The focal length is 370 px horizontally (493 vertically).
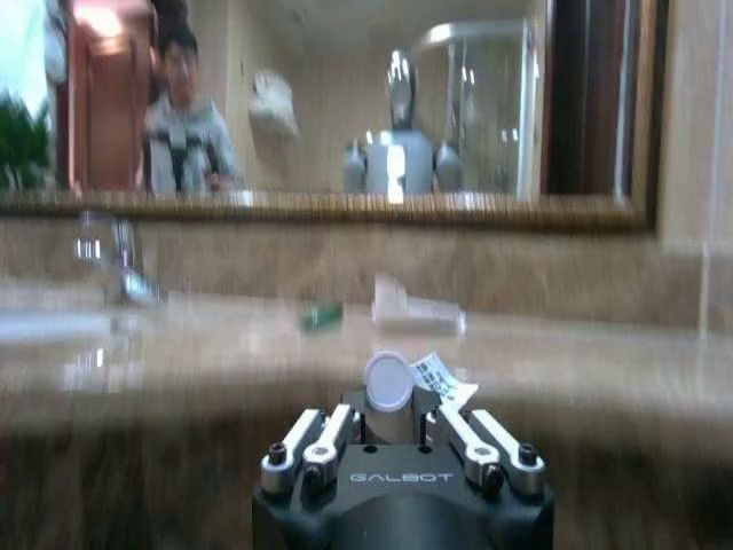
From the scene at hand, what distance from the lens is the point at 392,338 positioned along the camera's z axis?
22.35 inches

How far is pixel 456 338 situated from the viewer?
22.49 inches

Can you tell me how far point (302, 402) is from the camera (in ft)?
1.38
